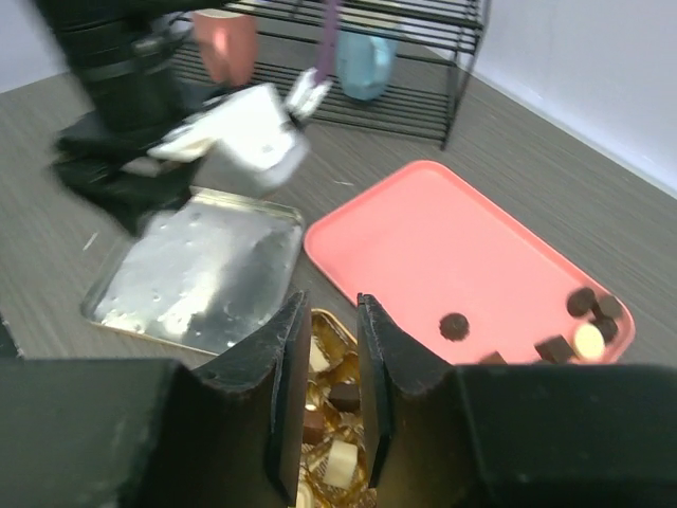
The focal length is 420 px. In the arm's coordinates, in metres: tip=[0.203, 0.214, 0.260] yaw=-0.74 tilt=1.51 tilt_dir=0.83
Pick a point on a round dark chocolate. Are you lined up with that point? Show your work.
Round dark chocolate: pixel (455, 327)
Where the gripper would land if lowered straight down: (320, 440)
Error right in the image ~ 0.126 m
Error up in the image ~ 0.105 m
Image right, in the arm's axes = (cos(yaw), sin(yaw)) = (cos(-0.74), sin(-0.74)) = (0.738, -0.674)
Image up, in the arm's axes = (-sin(yaw), cos(yaw)) = (0.674, 0.738)
Move = error right * image right + error up * image up = 0.126 * (0.738, -0.674) + 0.105 * (0.674, 0.738) = (0.164, -0.007) m
Target = tip + move = (0.203, 0.214) + (0.164, -0.007) = (0.367, 0.207) m
Length of the move = sqrt(0.164**2 + (-0.007)**2) = 0.164 m
Lined up (within 0.02 m)? 0.164 >= 0.02, so no
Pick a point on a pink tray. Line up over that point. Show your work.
Pink tray: pixel (421, 242)
Where the gripper would land if lowered straight down: (320, 440)
Error right in the image ~ 0.107 m
Error up in the image ~ 0.215 m
Image right, in the arm's axes = (cos(yaw), sin(yaw)) = (cos(-0.74), sin(-0.74)) = (0.738, -0.674)
Image up, in the arm's axes = (-sin(yaw), cos(yaw)) = (0.674, 0.738)
Move = error right * image right + error up * image up = 0.107 * (0.738, -0.674) + 0.215 * (0.674, 0.738) = (0.224, 0.087) m
Target = tip + move = (0.203, 0.214) + (0.224, 0.087) = (0.427, 0.301) m
Length of the move = sqrt(0.224**2 + 0.087**2) = 0.240 m
Lined up before the move (within 0.02 m)? 0.240 >= 0.02, so no
